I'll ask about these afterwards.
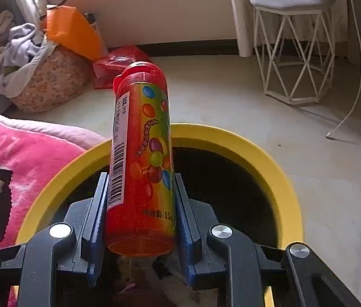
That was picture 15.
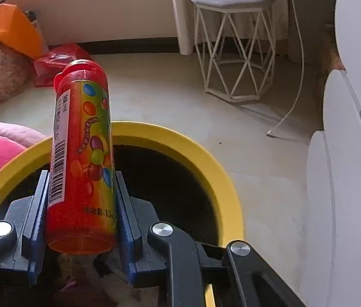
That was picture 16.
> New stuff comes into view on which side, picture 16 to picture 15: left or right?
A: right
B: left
B
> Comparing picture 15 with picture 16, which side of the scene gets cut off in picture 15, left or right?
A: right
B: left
A
